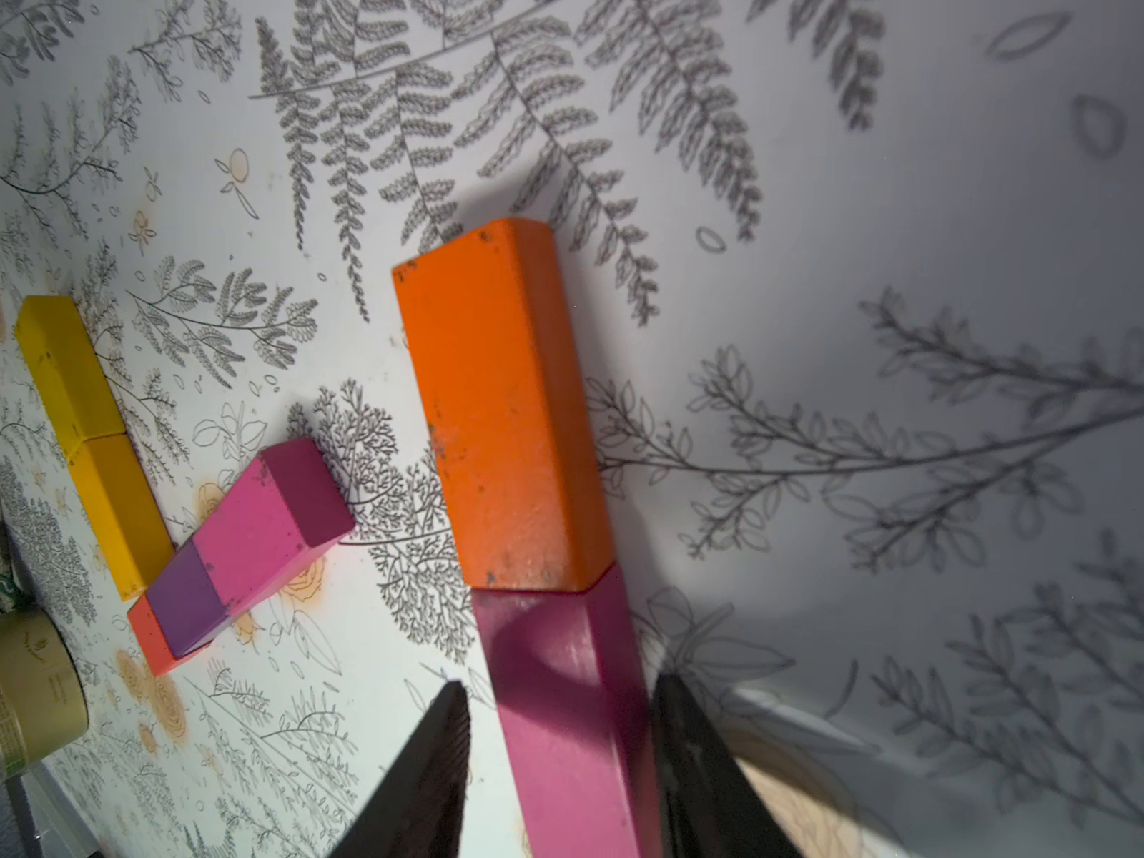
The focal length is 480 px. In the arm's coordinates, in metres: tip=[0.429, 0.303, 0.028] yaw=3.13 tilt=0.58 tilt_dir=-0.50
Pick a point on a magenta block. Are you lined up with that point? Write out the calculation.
Magenta block: at (568, 728)
Where the gripper would land: (558, 706)
Offset right in the image ~ 0.005 m
Offset up in the image ~ 0.001 m
Image right, in the arm's axes = (cos(yaw), sin(yaw)) = (cos(3.13), sin(3.13)) = (-1.000, 0.012)
Image up, in the arm's axes = (-sin(yaw), cos(yaw)) = (-0.012, -1.000)
Move = offset right * image right + offset up * image up = 0.005 * (-1.000, 0.012) + 0.001 * (-0.012, -1.000) = (-0.005, -0.001) m
Goal = tip + move = (0.429, 0.303) + (-0.005, -0.001) = (0.424, 0.302) m
Length of the move = sqrt((-0.005)**2 + (-0.001)**2) = 0.005 m
Lined up (within 0.02 m)? 0.005 < 0.02, so yes
